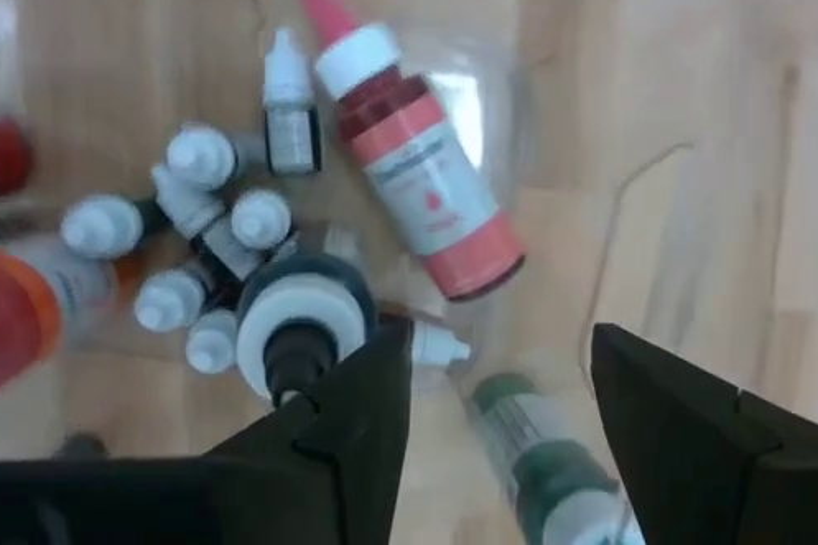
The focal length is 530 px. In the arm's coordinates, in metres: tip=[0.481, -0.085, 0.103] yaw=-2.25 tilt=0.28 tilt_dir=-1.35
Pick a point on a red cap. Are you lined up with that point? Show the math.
Red cap: pixel (334, 18)
Going straight down, the gripper lands at: (442, 273)
Gap right in the image ≈ -0.034 m
Gap up in the image ≈ 0.084 m
Image right, in the arm's axes = (cos(yaw), sin(yaw)) = (cos(-2.25), sin(-2.25)) = (-0.628, -0.778)
Image up, in the arm's axes = (-sin(yaw), cos(yaw)) = (0.778, -0.628)
Move = gap right · image right + gap up · image up = -0.034 · (-0.628, -0.778) + 0.084 · (0.778, -0.628) = (0.087, -0.026) m
New position = tip + move = (0.481, -0.085) + (0.087, -0.026) = (0.568, -0.111) m
Distance to move = √(0.087² + (-0.026)²) = 0.091 m
Lined up (within 0.02 m)? 0.091 ≥ 0.02, so no
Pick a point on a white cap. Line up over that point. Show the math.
White cap: pixel (362, 53)
Going straight down, the gripper lands at: (442, 273)
Gap right in the image ≈ -0.026 m
Gap up in the image ≈ 0.072 m
Image right, in the arm's axes = (cos(yaw), sin(yaw)) = (cos(-2.25), sin(-2.25)) = (-0.628, -0.778)
Image up, in the arm's axes = (-sin(yaw), cos(yaw)) = (0.778, -0.628)
Move = gap right · image right + gap up · image up = -0.026 · (-0.628, -0.778) + 0.072 · (0.778, -0.628) = (0.072, -0.025) m
New position = tip + move = (0.481, -0.085) + (0.072, -0.025) = (0.553, -0.110) m
Distance to move = √(0.072² + (-0.025)²) = 0.076 m
Already lined up (within 0.02 m)? 0.076 ≥ 0.02, so no
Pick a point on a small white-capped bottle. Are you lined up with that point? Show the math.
Small white-capped bottle: pixel (290, 111)
Going straight down, the gripper lands at: (442, 273)
Gap right in the image ≈ -0.051 m
Gap up in the image ≈ 0.055 m
Image right, in the arm's axes = (cos(yaw), sin(yaw)) = (cos(-2.25), sin(-2.25)) = (-0.628, -0.778)
Image up, in the arm's axes = (-sin(yaw), cos(yaw)) = (0.778, -0.628)
Move = gap right · image right + gap up · image up = -0.051 · (-0.628, -0.778) + 0.055 · (0.778, -0.628) = (0.075, 0.005) m
New position = tip + move = (0.481, -0.085) + (0.075, 0.005) = (0.556, -0.080) m
Distance to move = √(0.075² + 0.005²) = 0.075 m
Lined up (within 0.02 m)? 0.075 ≥ 0.02, so no
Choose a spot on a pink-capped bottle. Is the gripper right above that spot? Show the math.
Pink-capped bottle: pixel (395, 130)
Going straight down, the gripper lands at: (442, 273)
Gap right in the image ≈ -0.016 m
Gap up in the image ≈ 0.047 m
Image right, in the arm's axes = (cos(yaw), sin(yaw)) = (cos(-2.25), sin(-2.25)) = (-0.628, -0.778)
Image up, in the arm's axes = (-sin(yaw), cos(yaw)) = (0.778, -0.628)
Move = gap right · image right + gap up · image up = -0.016 · (-0.628, -0.778) + 0.047 · (0.778, -0.628) = (0.047, -0.017) m
New position = tip + move = (0.481, -0.085) + (0.047, -0.017) = (0.528, -0.102) m
Distance to move = √(0.047² + (-0.017)²) = 0.050 m
Lined up (within 0.02 m)? 0.050 ≥ 0.02, so no
